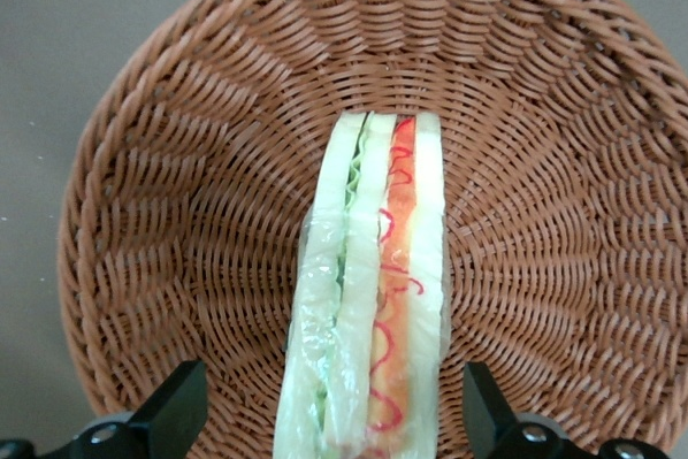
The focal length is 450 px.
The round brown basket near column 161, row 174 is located 12 cm from the end effector's fingertips.
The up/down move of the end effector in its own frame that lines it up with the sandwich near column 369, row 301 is 3 cm up.
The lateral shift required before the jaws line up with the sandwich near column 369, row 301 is 1 cm to the right.
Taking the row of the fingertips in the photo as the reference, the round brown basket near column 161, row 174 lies above it.
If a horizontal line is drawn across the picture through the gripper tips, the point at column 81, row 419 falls below it.
